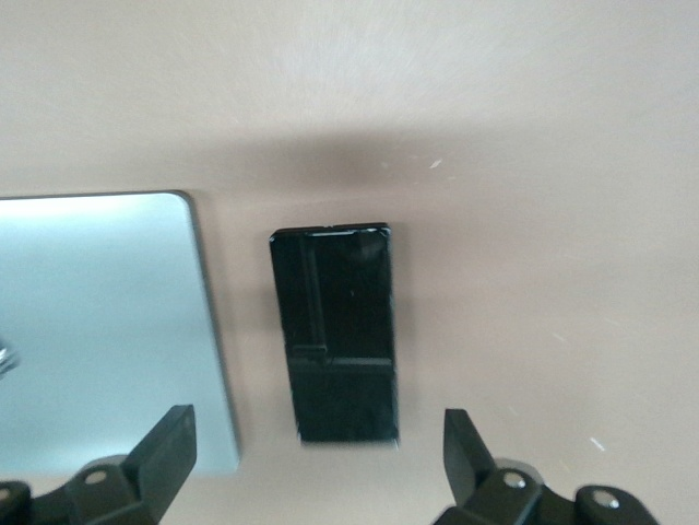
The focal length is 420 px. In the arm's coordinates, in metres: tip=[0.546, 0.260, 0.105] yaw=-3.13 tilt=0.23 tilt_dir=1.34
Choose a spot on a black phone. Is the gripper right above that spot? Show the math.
Black phone: at (334, 334)
Where the gripper would land: (341, 309)
Gap right in the picture ≈ -0.004 m
Gap up in the picture ≈ -0.018 m
Picture right, in the arm's axes = (cos(yaw), sin(yaw)) = (cos(-3.13), sin(-3.13)) = (-1.000, -0.012)
Picture up, in the arm's axes = (-sin(yaw), cos(yaw)) = (0.012, -1.000)
Move = gap right · picture right + gap up · picture up = -0.004 · (-1.000, -0.012) + (-0.018) · (0.012, -1.000) = (0.004, 0.018) m
Target = tip + move = (0.546, 0.260) + (0.004, 0.018) = (0.550, 0.278) m
Length of the move = √(0.004² + 0.018²) = 0.018 m
Lined up (within 0.02 m)? 0.018 < 0.02, so yes
